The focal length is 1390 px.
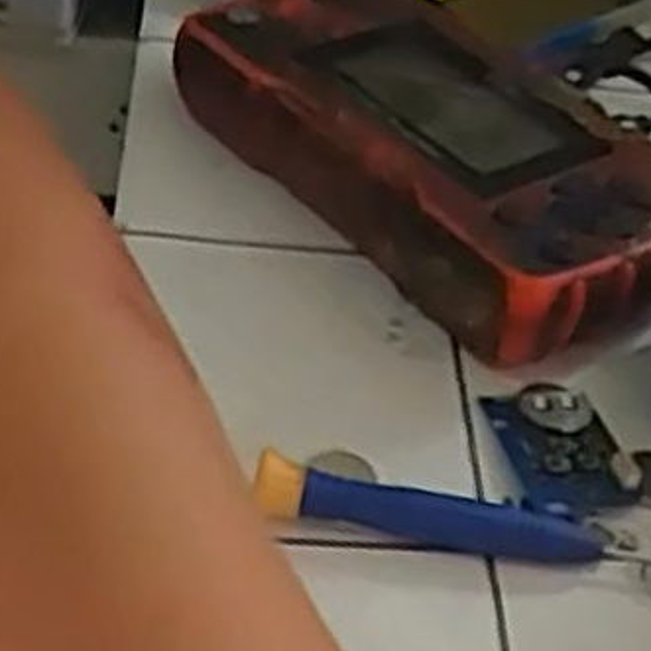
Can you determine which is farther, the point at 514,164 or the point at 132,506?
the point at 514,164

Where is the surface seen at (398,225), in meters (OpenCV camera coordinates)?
(0.021, -0.029, 0.399)

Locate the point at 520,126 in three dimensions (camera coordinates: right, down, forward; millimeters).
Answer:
(60, -62, 429)

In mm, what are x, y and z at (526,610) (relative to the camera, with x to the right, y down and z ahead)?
(48, 68, 329)

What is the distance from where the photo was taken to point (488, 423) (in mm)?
373

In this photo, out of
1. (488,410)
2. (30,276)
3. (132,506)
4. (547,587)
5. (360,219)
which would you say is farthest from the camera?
(360,219)

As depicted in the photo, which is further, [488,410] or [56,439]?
[488,410]

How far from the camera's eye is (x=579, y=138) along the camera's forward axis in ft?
1.39

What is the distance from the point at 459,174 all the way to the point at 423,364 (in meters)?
0.06

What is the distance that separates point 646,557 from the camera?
1.119 ft

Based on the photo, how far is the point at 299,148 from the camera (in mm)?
421

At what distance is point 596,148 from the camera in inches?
16.67

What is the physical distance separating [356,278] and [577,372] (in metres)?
0.07

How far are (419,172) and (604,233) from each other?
0.06 m

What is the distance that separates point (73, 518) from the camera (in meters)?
0.17

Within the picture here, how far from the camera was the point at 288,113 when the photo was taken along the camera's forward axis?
1.388 feet

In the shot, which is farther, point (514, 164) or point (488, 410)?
point (514, 164)

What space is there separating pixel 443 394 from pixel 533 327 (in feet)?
0.10

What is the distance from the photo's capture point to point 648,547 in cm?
34.2

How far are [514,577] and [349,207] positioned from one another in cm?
13.2

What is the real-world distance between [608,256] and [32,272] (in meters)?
0.22

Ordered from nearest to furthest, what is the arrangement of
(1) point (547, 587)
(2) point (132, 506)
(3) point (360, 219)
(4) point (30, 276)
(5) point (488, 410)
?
(2) point (132, 506)
(4) point (30, 276)
(1) point (547, 587)
(5) point (488, 410)
(3) point (360, 219)

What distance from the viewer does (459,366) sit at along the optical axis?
0.40 m
